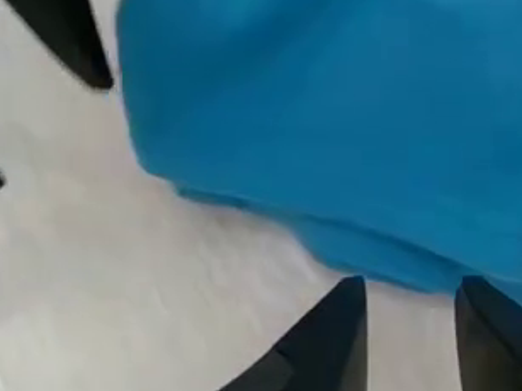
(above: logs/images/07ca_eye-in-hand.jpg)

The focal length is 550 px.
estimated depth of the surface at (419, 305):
203 mm
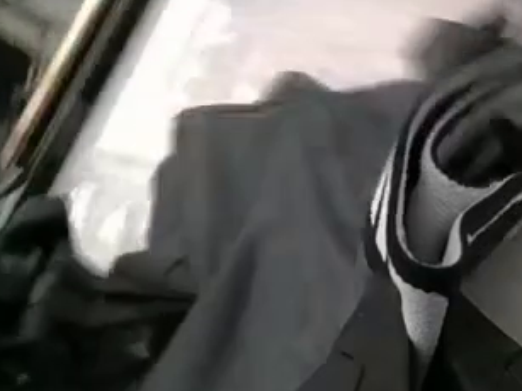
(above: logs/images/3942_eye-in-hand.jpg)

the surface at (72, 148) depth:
567 mm
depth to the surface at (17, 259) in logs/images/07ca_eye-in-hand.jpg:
268 mm
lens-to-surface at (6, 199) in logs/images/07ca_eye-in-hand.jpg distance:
274 mm
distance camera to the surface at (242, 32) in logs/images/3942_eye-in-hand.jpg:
414 mm
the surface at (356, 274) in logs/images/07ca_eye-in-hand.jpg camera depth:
211 mm
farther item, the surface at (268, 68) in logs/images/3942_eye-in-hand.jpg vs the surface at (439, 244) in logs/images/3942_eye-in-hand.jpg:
The surface at (268, 68) in logs/images/3942_eye-in-hand.jpg
